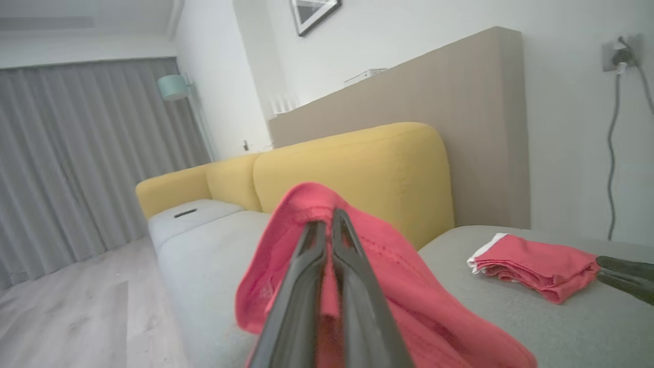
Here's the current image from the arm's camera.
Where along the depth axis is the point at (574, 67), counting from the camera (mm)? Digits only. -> 760
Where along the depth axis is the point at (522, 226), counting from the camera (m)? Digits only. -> 0.897
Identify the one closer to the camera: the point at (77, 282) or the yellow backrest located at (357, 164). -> yellow backrest located at (357, 164)
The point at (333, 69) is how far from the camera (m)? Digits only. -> 1.564
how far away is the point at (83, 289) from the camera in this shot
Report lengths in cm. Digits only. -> 185.5
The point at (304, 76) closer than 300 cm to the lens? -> Yes.
